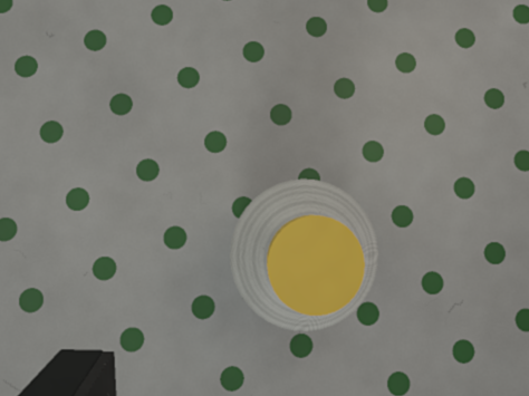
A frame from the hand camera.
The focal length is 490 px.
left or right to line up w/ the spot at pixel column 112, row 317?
Left
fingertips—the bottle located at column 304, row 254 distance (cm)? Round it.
6 cm
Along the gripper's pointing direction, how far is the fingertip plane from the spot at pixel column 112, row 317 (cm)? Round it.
15 cm
